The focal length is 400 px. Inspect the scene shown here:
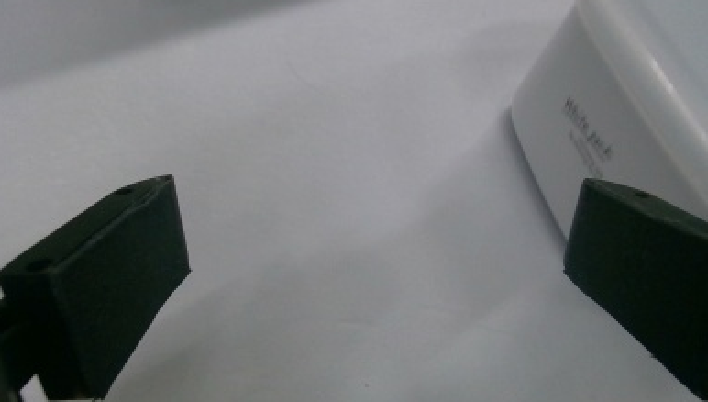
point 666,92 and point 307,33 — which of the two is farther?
point 307,33

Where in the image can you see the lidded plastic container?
(602, 118)

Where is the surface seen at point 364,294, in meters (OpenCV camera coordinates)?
(0.003, 0.030, 0.126)

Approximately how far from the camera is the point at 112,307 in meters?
0.066

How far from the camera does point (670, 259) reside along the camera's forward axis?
0.070 metres

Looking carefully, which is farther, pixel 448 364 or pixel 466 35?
pixel 466 35

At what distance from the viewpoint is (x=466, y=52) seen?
0.619 ft

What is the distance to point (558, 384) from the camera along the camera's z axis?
124 millimetres

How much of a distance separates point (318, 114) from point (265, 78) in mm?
27

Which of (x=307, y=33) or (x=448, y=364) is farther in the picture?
(x=307, y=33)

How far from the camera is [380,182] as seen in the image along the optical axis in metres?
0.146

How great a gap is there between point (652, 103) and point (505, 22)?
120 millimetres

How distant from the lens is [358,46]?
178 millimetres

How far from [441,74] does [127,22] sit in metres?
0.134

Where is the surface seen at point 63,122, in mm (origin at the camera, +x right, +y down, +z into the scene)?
(-101, -27, 135)

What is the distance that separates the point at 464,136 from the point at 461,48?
5.3 centimetres

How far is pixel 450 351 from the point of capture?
0.123 meters

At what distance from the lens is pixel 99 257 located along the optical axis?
0.064m
